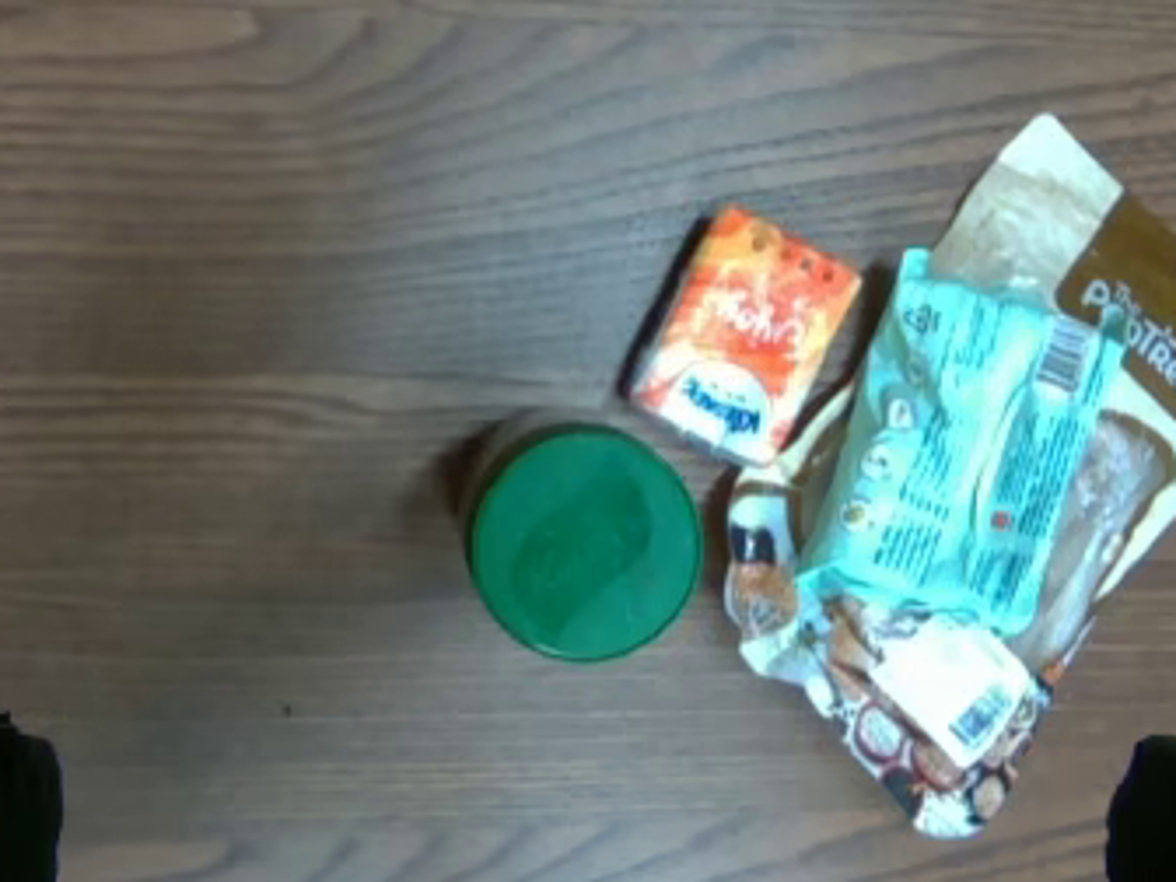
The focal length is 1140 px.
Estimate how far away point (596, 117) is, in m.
0.397
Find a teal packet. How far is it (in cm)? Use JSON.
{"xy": [985, 376], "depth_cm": 37.3}
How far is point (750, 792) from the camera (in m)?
0.416
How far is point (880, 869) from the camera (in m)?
0.424
